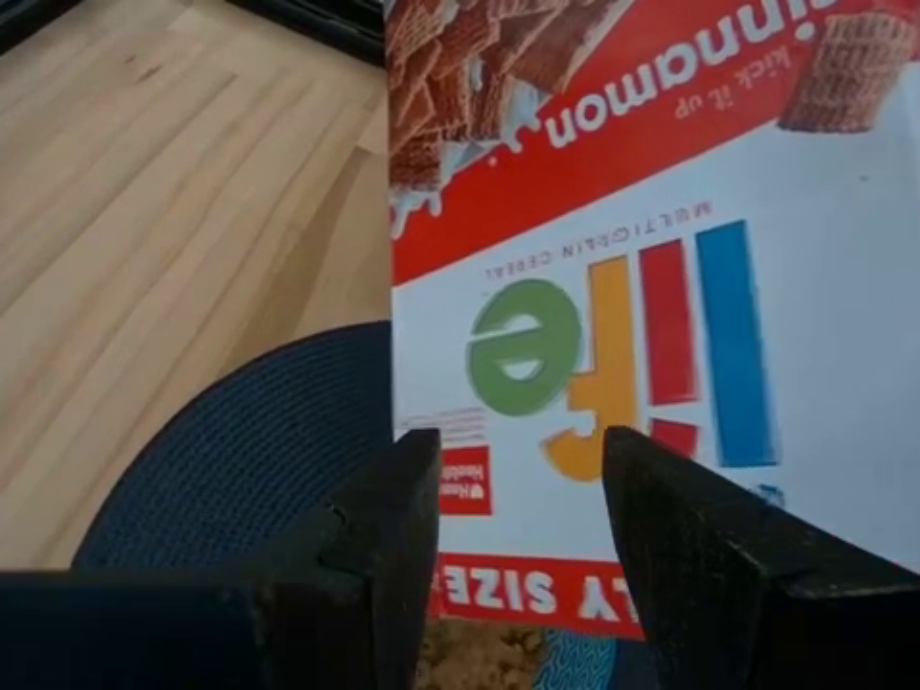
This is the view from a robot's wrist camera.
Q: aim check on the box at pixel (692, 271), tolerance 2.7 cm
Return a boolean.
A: false
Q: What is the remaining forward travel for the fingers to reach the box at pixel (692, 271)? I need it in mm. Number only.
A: 87
